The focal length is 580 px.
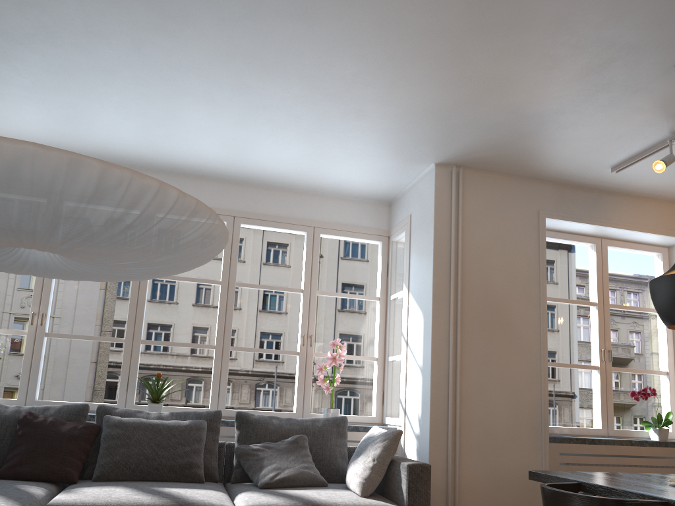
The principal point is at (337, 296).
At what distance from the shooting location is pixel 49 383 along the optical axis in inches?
2179

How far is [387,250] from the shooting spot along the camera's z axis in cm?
523

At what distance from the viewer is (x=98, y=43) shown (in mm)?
3106

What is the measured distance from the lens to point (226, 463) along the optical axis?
402 cm

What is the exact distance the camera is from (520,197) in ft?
15.0

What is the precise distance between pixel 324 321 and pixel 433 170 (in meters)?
51.5

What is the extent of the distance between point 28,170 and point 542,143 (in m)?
3.33

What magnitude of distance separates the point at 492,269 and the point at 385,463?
1.72 meters

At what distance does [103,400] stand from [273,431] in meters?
56.6

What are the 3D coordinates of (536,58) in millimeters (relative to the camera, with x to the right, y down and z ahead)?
(1042, -1243, 3046)

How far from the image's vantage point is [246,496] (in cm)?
332

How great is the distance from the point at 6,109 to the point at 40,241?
250cm

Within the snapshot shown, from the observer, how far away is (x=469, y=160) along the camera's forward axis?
431 cm

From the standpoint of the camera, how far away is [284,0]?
2706 millimetres

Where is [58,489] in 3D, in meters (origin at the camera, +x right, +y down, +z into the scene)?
(-1.63, 1.13, 3.41)

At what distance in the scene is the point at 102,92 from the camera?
11.8ft

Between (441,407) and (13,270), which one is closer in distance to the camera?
(13,270)

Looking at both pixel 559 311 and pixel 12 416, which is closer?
pixel 12 416

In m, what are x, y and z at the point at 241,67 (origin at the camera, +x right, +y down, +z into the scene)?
(-0.54, -1.28, 3.26)

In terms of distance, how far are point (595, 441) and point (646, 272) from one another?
19.3 m

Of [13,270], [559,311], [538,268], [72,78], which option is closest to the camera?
[13,270]

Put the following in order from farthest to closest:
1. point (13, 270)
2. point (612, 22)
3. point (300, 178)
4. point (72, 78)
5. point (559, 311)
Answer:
1. point (559, 311)
2. point (300, 178)
3. point (72, 78)
4. point (612, 22)
5. point (13, 270)

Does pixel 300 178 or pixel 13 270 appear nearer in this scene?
pixel 13 270
